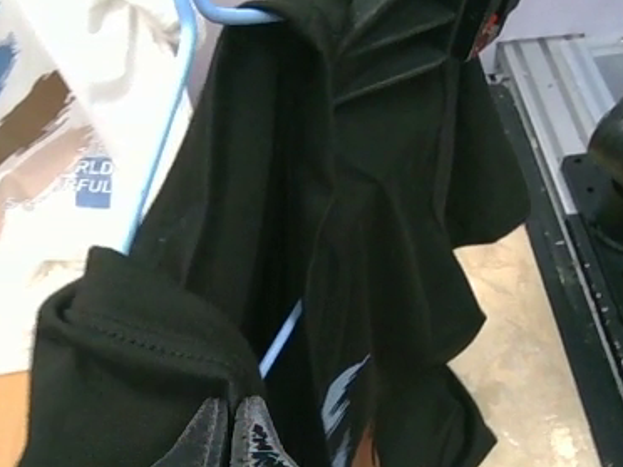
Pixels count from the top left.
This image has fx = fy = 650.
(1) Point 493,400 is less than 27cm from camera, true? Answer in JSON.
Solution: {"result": false}
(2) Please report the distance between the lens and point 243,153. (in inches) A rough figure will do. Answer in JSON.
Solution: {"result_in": 8}
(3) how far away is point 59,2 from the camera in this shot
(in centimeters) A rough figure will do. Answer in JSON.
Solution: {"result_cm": 50}
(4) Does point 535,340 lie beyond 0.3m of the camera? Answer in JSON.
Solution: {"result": true}
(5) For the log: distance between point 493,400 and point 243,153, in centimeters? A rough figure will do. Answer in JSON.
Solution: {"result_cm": 40}
